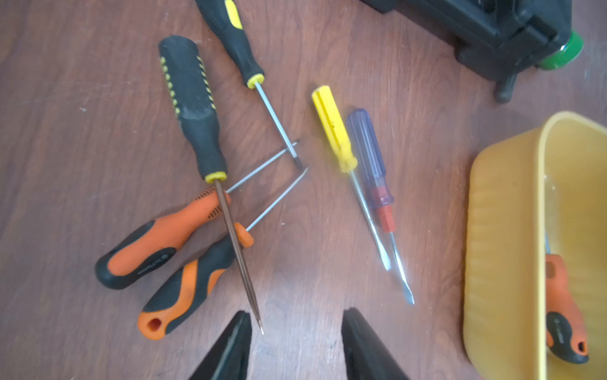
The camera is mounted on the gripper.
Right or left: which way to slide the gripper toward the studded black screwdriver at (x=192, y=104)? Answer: Left.
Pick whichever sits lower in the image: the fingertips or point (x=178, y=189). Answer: In the image, the fingertips appear lower than point (x=178, y=189).
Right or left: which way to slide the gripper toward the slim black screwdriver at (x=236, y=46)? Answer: Left.
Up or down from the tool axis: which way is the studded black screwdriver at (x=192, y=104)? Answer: Go up.
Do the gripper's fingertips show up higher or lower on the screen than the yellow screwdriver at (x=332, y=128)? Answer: In the image, the gripper's fingertips appear lower than the yellow screwdriver at (x=332, y=128).
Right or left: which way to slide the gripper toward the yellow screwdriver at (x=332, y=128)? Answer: Right.
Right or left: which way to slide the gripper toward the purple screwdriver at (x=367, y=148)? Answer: Right.
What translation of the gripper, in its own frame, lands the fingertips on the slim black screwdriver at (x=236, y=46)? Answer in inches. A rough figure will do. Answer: It's 2 in to the left, 4 in up and 5 in forward in the gripper's frame.
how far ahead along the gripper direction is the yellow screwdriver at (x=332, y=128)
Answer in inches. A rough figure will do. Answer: Approx. 5 in.
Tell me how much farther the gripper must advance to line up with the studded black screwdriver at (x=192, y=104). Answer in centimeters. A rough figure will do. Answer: 8 cm from the fingertips.
